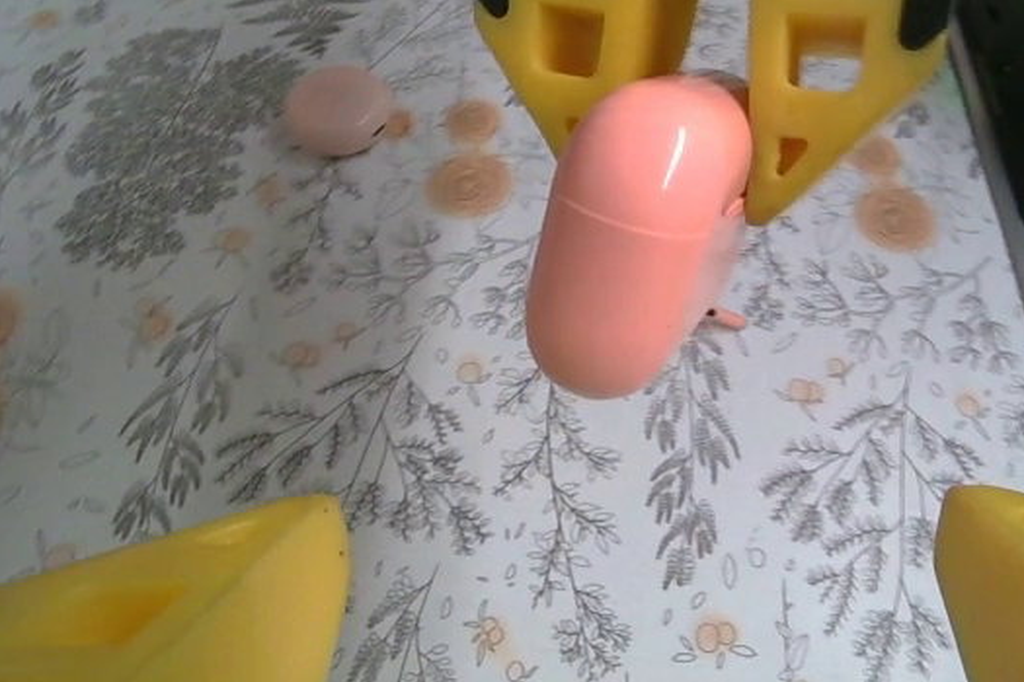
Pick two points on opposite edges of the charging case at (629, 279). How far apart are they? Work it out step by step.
Real size ≈ 4.4 cm
Edge pixels: (601, 398), (679, 76)
Apparent size = sqrt((679 - 601)^2 + (398 - 76)^2) = 331 px
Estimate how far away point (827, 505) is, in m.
0.282
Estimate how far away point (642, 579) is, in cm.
26.3
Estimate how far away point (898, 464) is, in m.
0.293
